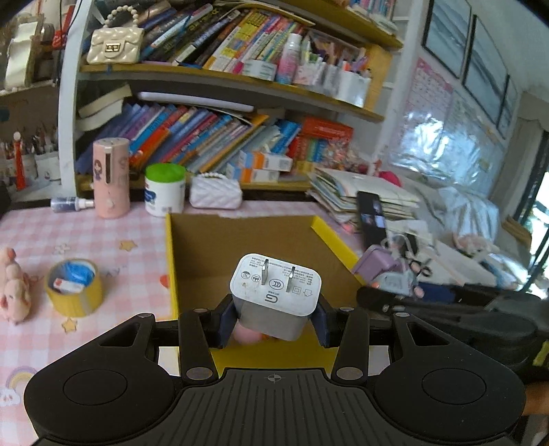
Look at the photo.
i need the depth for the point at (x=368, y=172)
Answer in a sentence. Seen from the camera, the point at (x=368, y=172) lies at a depth of 85.1 centimeters.
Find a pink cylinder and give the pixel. (x=112, y=178)
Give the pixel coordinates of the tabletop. (x=86, y=233)
